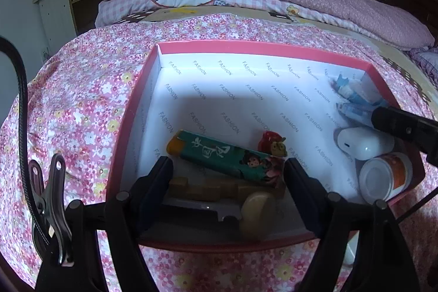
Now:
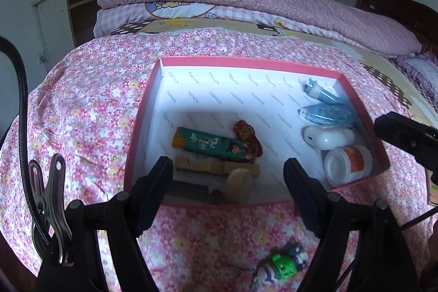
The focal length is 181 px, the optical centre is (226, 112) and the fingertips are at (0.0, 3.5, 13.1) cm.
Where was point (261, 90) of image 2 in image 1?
[283, 82]
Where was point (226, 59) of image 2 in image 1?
[239, 43]
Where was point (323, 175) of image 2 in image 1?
[357, 188]
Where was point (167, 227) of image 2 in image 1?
[166, 262]
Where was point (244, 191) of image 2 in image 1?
[264, 219]
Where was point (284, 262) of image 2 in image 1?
out of view
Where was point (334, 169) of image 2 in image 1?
[372, 183]
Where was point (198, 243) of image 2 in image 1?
[205, 281]
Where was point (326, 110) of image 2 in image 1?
[360, 108]
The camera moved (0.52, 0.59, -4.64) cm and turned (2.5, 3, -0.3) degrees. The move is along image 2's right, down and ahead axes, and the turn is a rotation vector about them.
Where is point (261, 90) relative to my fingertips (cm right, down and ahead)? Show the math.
Same point in image 1: (283, 82)
Lens distortion: too large to triangulate
Estimated depth ~ 23.8 cm
Right of the camera = (x - centre x) * depth / focal length = (261 - 226) * 23.8 / 181 = 4.6 cm
Down from the camera = (y - centre y) * depth / focal length = (90 - 112) * 23.8 / 181 = -2.9 cm
Offset = (right, down, depth) - fingertips = (4.6, -2.9, 23.8) - (0.0, 3.5, 13.1) = (4.6, -6.4, 10.7) cm
Would closing now pinch that exact spot? no
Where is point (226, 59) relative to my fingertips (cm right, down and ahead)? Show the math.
Same point in image 1: (239, 43)
Lens distortion: small
With the camera's turn undone = (239, 43) rotated by (-2.5, -3, 0.3) degrees = (230, 52)
Disparity in y = 52 - 59 = -7 px, too small to triangulate
Estimated depth ~ 22.8 cm
Right of the camera ~ 0.0 cm
Down from the camera ~ -6.9 cm
Offset = (right, down, depth) - fingertips = (0.0, -6.9, 22.8) - (0.0, 3.5, 13.1) = (0.0, -10.4, 9.7) cm
Would closing now pinch that exact spot? no
